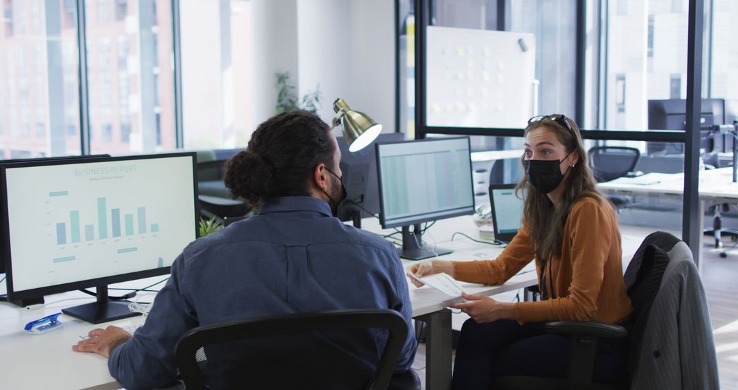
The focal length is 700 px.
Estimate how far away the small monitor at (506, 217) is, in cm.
282.6
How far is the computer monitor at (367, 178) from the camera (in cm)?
293.2
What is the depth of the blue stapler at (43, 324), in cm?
184.5
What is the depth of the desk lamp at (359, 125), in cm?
242.8
